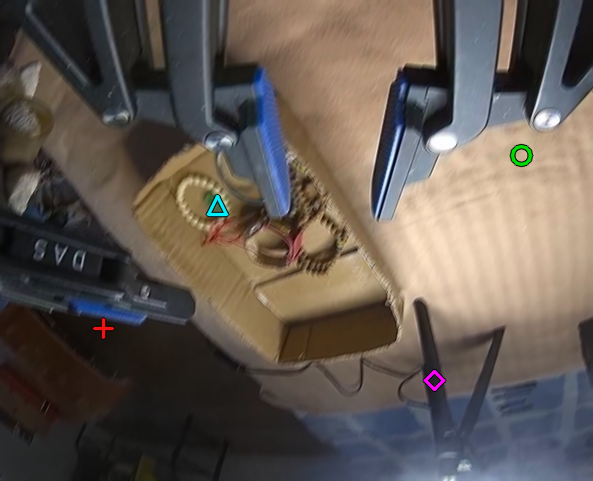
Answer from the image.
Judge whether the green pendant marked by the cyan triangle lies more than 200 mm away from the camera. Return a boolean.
True
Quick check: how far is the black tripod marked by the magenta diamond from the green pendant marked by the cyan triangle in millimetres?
294 mm
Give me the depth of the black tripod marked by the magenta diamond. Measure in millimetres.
334 mm
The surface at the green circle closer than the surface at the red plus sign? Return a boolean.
True
